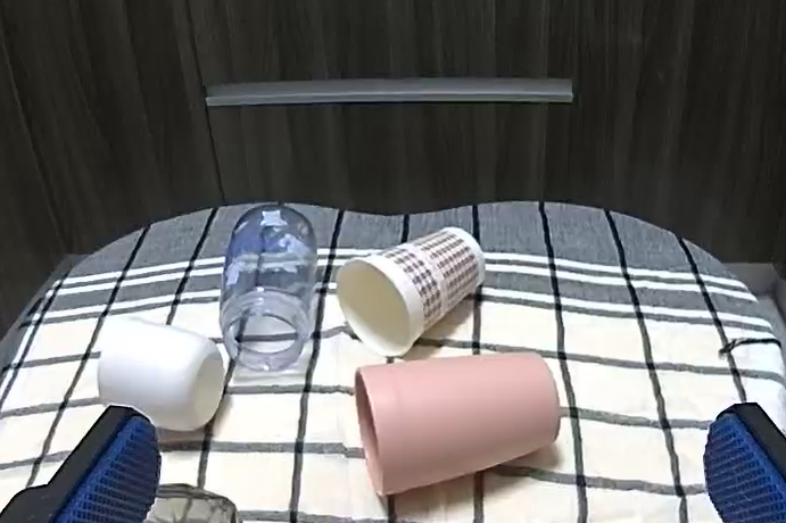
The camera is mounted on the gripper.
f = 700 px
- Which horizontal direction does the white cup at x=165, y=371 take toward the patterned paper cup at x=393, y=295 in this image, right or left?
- Right
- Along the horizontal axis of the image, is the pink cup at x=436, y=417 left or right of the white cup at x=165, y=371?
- Right
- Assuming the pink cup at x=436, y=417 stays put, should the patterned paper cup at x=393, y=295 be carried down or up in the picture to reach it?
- Down
